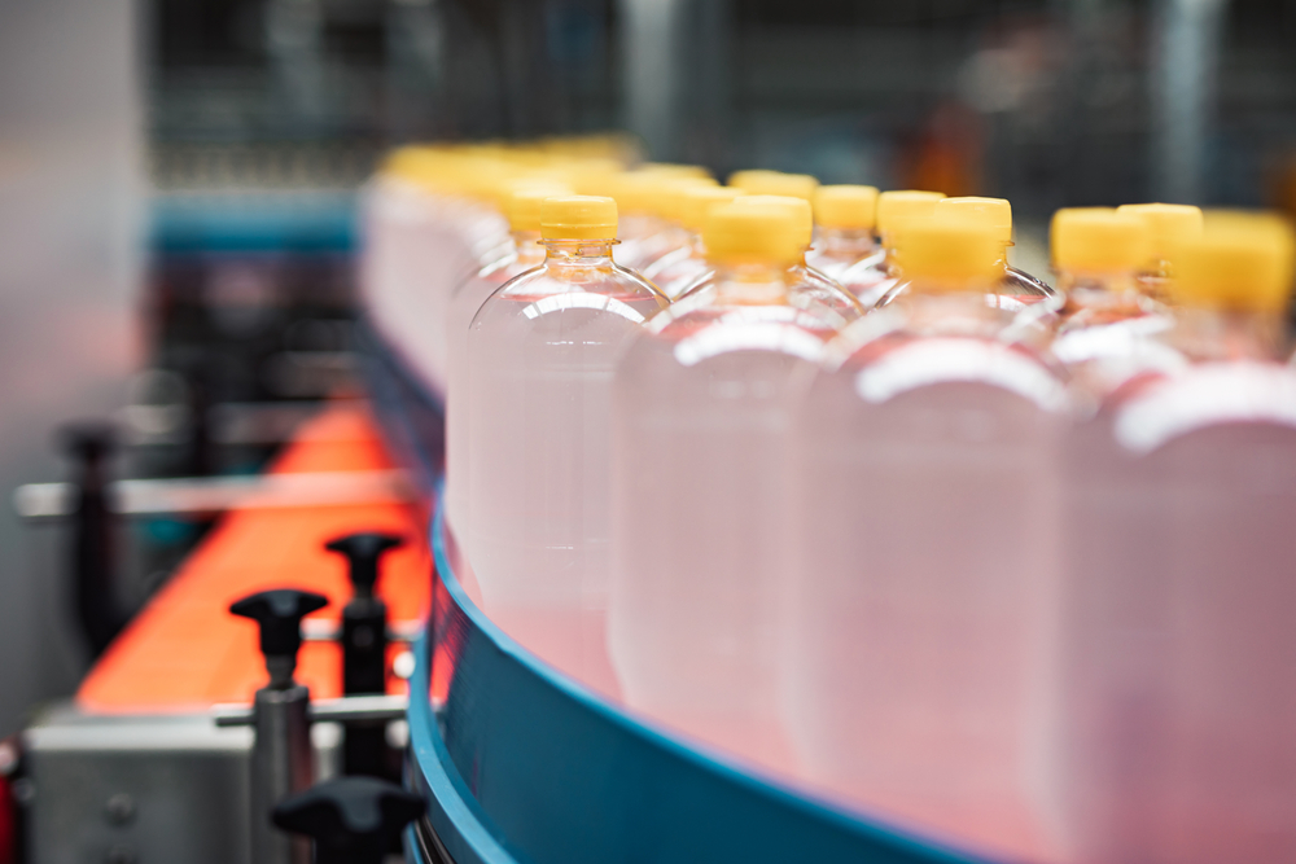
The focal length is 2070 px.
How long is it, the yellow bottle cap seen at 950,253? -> roughly 3.0cm
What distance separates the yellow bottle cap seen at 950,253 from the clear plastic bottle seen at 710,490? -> roughly 11.7cm
